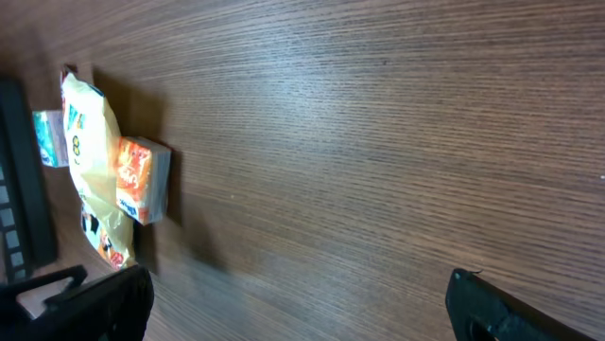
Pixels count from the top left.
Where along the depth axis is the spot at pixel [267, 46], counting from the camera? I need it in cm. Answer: 20.9 cm.
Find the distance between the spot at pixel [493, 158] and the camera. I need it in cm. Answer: 14.7 cm.
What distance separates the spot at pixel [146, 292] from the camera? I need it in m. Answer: 0.093 m.
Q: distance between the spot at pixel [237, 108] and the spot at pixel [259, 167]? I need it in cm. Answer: 4.8 cm.
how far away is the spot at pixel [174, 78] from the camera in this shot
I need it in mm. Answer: 269 mm.
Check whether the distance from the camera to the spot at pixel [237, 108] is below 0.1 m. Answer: No.
